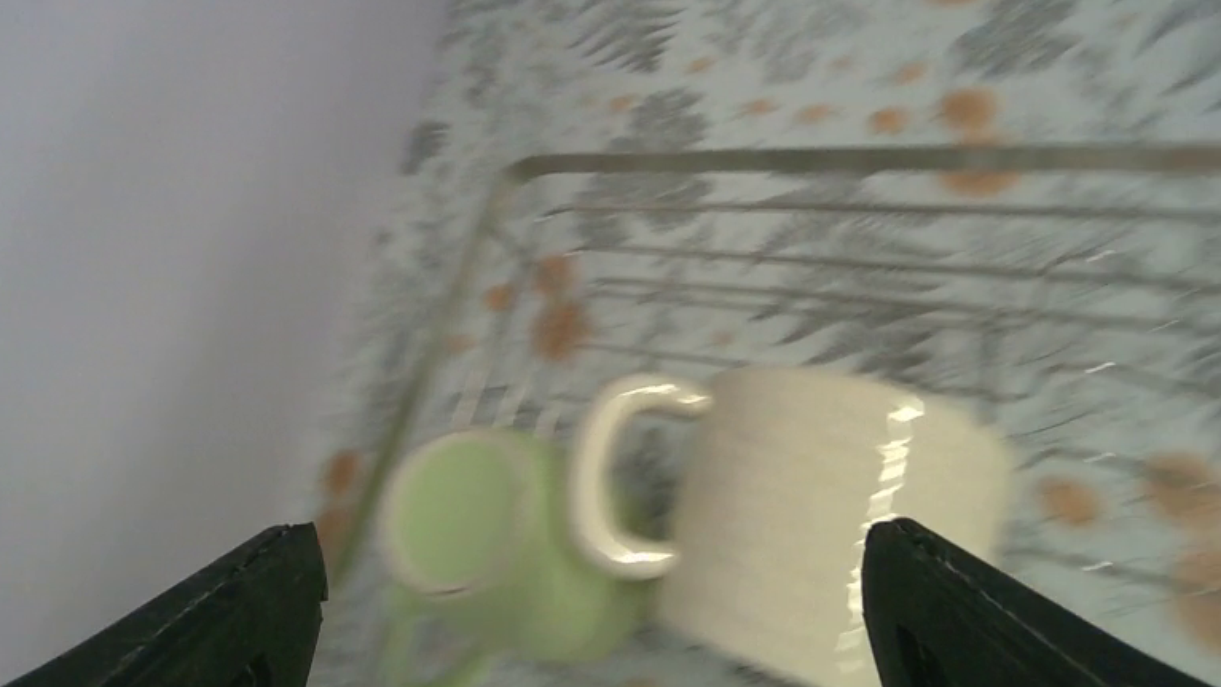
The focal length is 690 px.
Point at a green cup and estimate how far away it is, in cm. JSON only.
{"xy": [490, 571], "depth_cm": 21.1}
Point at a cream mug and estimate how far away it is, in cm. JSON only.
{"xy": [832, 451], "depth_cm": 19.1}
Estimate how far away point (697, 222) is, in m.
0.41
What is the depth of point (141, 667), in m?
0.06
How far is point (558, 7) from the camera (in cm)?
56.4
